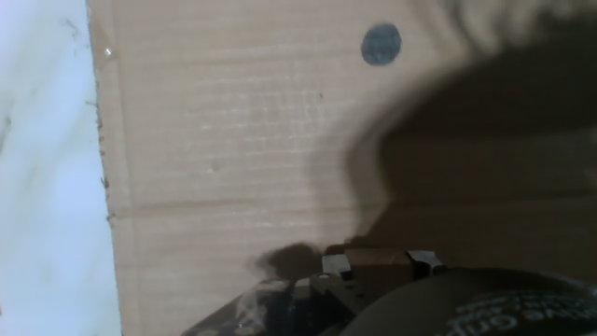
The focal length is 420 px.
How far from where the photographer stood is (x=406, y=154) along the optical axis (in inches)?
9.08

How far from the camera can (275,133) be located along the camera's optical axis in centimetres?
23.1

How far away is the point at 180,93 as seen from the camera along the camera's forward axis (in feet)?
0.76

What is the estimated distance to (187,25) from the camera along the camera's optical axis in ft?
0.75

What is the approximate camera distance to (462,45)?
0.23 m

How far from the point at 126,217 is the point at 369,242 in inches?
5.35

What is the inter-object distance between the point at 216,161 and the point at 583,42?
0.21 meters

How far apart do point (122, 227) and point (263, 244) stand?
7.9 centimetres

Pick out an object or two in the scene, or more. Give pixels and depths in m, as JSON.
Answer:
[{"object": "cardboard", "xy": [233, 140], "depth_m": 0.232}]

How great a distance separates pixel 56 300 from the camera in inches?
9.49

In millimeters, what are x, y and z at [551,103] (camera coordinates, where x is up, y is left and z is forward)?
(36, -133, 228)

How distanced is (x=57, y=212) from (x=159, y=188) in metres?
0.06

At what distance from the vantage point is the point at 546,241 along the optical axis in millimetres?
231

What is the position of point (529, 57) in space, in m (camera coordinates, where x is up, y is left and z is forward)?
(0.061, -0.120, 0.227)

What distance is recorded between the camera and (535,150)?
9.02 inches
